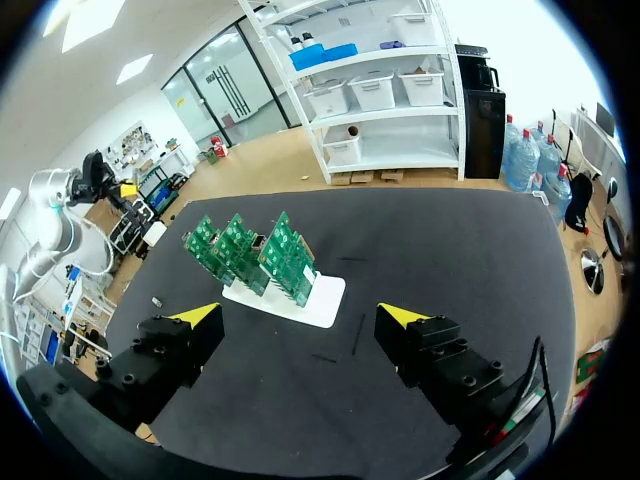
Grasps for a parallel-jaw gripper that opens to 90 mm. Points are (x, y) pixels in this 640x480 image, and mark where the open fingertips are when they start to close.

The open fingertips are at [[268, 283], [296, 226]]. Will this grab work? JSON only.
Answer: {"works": true}

